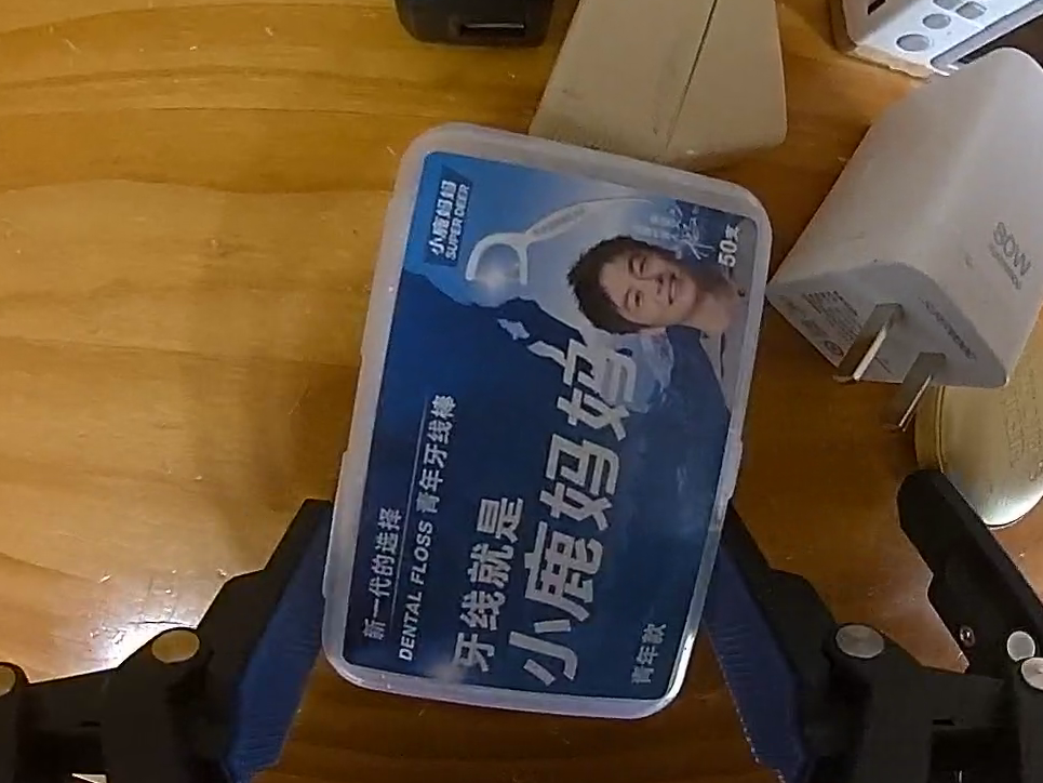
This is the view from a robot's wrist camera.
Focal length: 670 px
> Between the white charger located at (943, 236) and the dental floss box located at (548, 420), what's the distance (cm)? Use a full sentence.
The vector from the white charger to the dental floss box has a length of 6.4 cm.
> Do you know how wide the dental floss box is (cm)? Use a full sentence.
For the dental floss box, the width is 5.8 cm.
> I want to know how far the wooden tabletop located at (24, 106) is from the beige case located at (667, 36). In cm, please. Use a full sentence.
As the crow flies, the wooden tabletop to the beige case is 14.0 cm.
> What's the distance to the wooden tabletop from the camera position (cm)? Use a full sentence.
In camera coordinates, the wooden tabletop has a depth of 11.6 cm.
